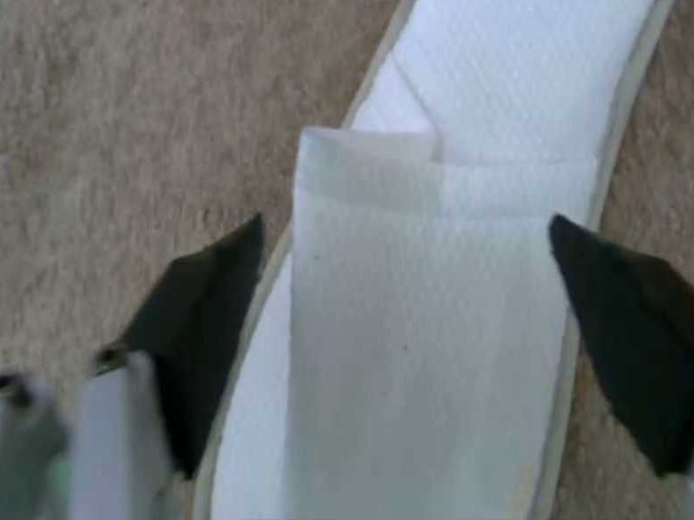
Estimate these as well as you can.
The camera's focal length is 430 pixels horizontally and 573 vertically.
the spot at (x=506, y=184) depth value (m): 0.15
measured distance the spot at (x=539, y=67) to the spot at (x=506, y=184) (m): 0.04
viewer distance to the spot at (x=479, y=208) (m): 0.16
the spot at (x=486, y=94) depth value (m): 0.16
